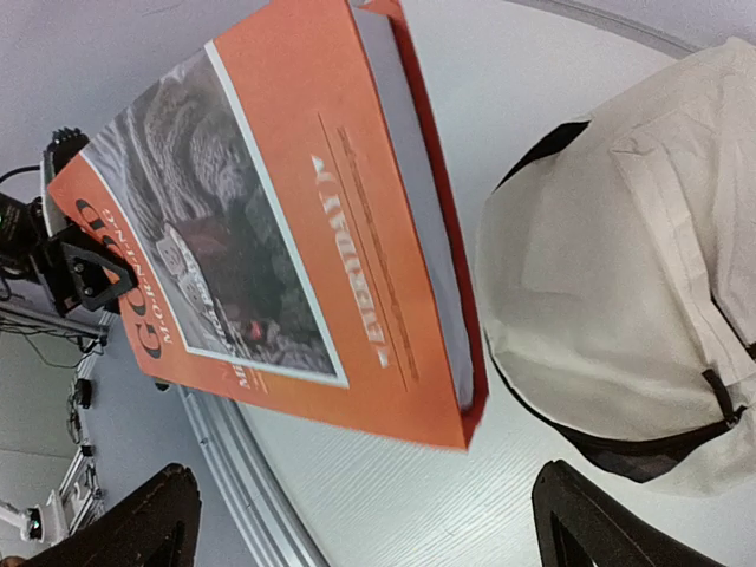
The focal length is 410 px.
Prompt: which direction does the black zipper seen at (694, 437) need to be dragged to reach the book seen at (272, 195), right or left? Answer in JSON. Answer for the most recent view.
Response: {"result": "left"}

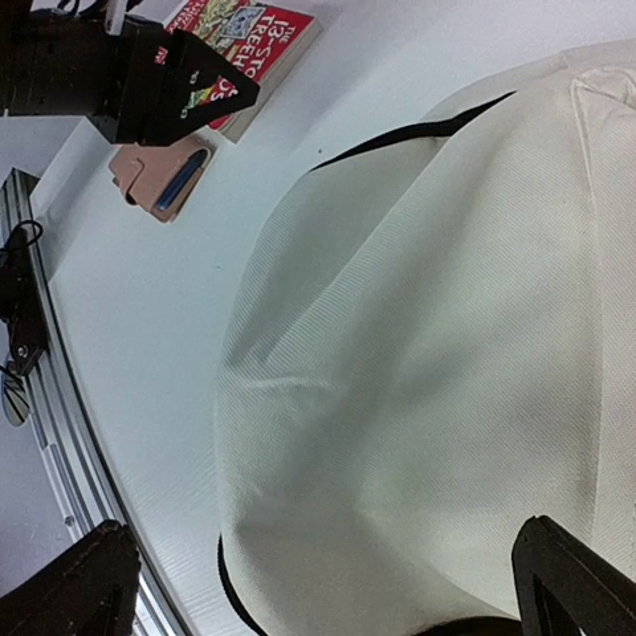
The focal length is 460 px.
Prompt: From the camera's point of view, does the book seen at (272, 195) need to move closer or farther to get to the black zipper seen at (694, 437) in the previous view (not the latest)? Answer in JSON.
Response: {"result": "farther"}

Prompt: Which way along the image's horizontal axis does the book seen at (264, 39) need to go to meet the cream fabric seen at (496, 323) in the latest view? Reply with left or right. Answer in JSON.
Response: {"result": "right"}

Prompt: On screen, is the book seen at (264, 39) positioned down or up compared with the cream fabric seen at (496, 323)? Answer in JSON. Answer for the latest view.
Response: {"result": "up"}

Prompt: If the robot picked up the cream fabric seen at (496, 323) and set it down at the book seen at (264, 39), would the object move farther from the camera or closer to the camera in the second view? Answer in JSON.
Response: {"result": "farther"}

